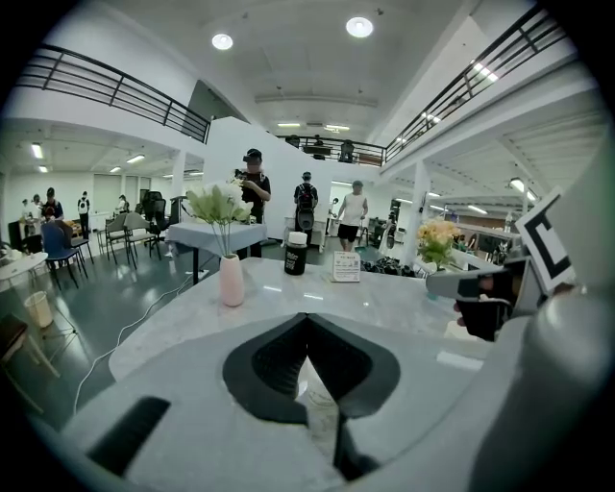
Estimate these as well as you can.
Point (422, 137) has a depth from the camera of 2.04 m.
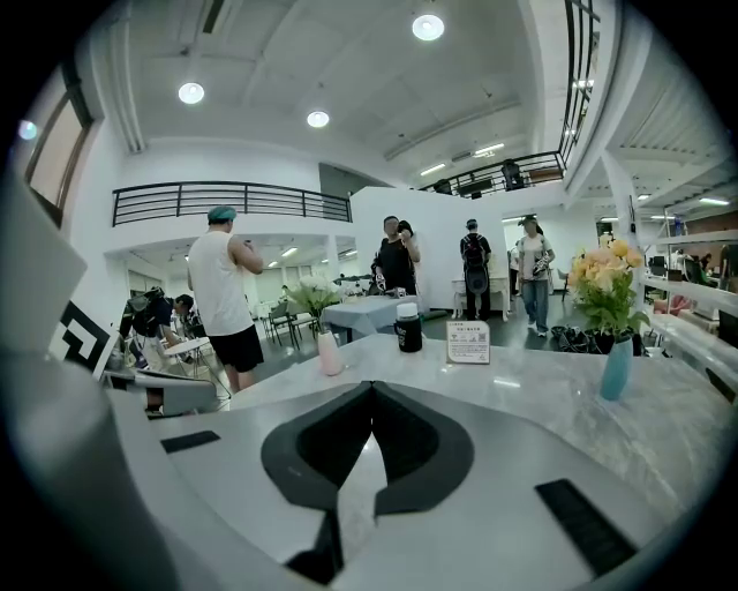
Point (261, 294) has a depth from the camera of 4.42 m.
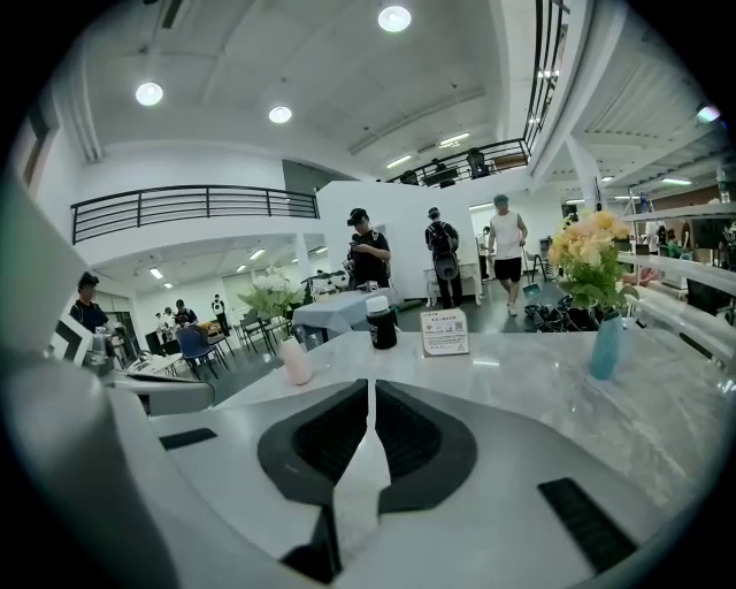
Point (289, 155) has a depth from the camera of 3.85 m.
